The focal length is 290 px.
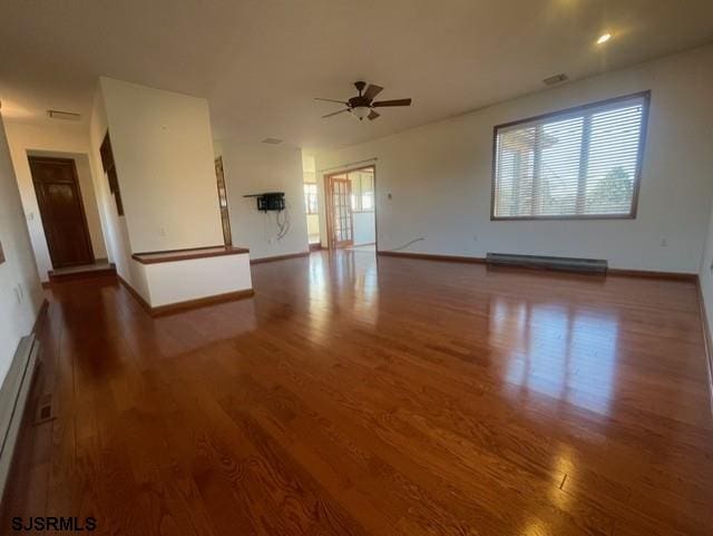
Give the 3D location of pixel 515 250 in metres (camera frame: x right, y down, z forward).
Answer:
(2.71, -0.30, 4.99)

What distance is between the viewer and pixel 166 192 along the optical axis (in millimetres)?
3680

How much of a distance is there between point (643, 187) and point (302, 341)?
4.65 meters

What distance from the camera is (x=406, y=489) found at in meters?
1.10

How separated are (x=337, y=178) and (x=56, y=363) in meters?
7.12

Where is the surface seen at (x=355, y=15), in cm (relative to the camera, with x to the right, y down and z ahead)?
(0, -216, 250)

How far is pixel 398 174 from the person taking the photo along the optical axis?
640 centimetres

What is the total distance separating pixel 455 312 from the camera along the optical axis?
9.69 ft

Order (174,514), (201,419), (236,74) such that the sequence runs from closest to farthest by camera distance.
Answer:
(174,514)
(201,419)
(236,74)

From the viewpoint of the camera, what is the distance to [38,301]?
3.43 metres

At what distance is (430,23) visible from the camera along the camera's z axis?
265 cm

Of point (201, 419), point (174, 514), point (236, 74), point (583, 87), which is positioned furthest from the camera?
point (583, 87)

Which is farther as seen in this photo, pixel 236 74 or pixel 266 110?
pixel 266 110

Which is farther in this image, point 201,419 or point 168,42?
point 168,42

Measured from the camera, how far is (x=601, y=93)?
3891mm

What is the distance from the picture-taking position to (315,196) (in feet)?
30.0

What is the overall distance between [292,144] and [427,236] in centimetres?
374

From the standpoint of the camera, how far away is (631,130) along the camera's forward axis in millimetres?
3771

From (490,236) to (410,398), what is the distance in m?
4.36

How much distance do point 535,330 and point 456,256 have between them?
11.2 ft

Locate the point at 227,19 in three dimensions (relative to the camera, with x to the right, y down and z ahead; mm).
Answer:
(-1088, -2100, 2473)

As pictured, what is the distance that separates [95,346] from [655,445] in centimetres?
372

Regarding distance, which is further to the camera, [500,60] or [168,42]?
[500,60]
